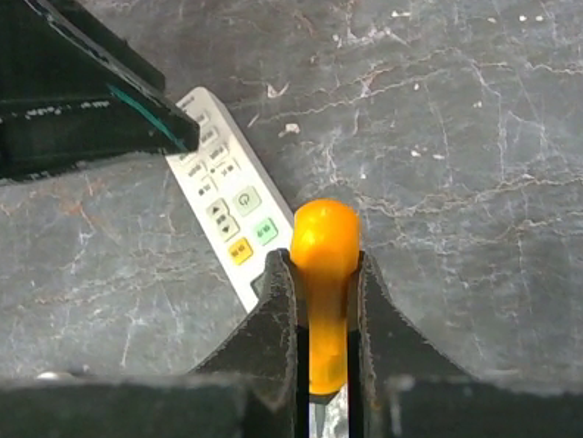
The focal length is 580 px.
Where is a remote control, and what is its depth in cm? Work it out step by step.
Pixel: (242, 211)
Opposite edges: (194, 215), (267, 176)
Size in pixels = sqrt((267 - 194)^2 + (215 - 176)^2) = 83 px
Physical size ≈ 3.8 cm
Distance = focal length * physical size / size in pixels = 580 * 3.8 / 83 = 26.6 cm
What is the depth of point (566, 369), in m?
0.208
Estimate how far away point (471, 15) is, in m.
0.266
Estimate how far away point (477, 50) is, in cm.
25.9
